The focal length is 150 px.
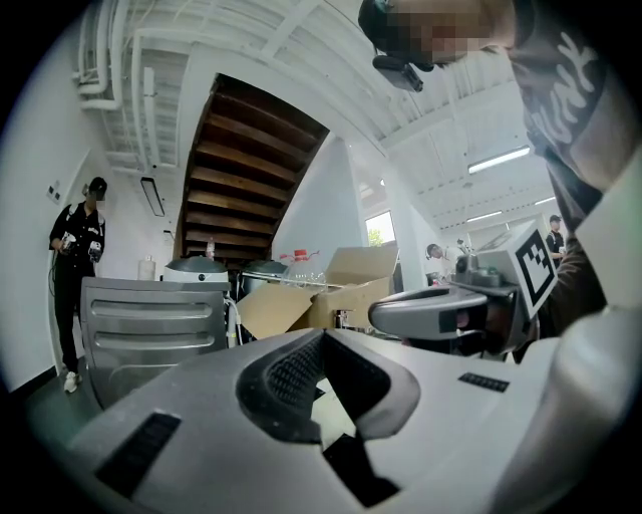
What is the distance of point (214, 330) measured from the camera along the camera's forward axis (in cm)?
40.4

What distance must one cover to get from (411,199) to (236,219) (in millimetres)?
3363

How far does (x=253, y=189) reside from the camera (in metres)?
1.62

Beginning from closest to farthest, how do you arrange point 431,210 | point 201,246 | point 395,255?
point 395,255
point 201,246
point 431,210

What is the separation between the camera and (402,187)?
183.3 centimetres

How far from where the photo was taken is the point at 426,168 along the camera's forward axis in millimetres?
2202

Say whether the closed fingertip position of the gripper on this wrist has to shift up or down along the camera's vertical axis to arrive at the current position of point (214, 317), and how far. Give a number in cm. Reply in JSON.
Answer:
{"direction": "down", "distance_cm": 14.8}

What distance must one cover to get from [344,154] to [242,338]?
1.80 metres

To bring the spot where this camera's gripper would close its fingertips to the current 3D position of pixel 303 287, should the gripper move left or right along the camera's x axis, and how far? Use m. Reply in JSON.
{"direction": "left", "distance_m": 0.102}

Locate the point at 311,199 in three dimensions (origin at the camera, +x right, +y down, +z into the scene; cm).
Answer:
(-14.6, -69.5, 177.1)

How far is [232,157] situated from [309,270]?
1.50 m

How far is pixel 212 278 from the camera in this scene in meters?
1.02

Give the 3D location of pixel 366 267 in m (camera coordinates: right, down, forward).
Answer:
(0.314, 0.081, 1.077)

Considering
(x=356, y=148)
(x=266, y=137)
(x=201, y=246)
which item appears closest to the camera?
(x=266, y=137)

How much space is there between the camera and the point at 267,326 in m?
0.46

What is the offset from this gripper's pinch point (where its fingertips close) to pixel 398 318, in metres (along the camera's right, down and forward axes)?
(0.062, 0.005, 0.017)

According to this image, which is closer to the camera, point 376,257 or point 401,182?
point 376,257

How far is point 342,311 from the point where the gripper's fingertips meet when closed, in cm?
49.0

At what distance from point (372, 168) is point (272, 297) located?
2.16 metres

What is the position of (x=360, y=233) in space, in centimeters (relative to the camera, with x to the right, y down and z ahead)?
(32.0, -19.9, 127.7)

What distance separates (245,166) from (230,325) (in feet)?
5.35

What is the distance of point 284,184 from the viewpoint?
5.988ft

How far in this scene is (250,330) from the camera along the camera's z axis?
469 millimetres

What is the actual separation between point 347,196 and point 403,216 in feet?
3.00

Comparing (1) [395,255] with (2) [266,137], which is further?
(2) [266,137]

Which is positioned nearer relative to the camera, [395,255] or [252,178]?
[395,255]

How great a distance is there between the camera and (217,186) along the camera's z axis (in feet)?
4.64
